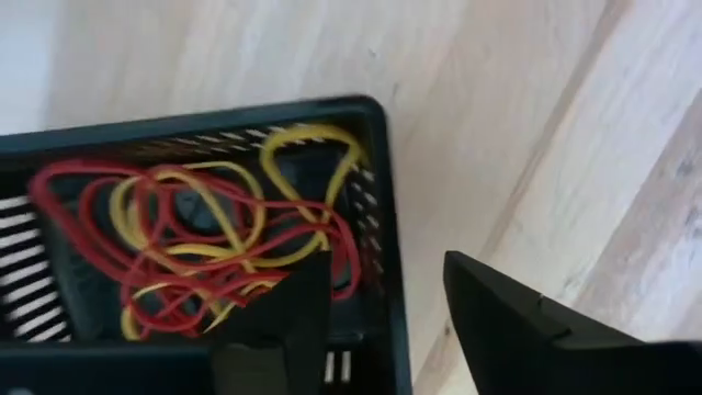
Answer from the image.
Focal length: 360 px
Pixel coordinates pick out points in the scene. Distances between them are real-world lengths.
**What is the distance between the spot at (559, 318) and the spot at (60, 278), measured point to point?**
18.6 cm

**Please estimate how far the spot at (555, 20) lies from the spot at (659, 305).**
14.0 cm

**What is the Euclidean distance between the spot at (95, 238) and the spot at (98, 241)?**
0.2 cm

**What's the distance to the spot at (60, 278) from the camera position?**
15.1 cm

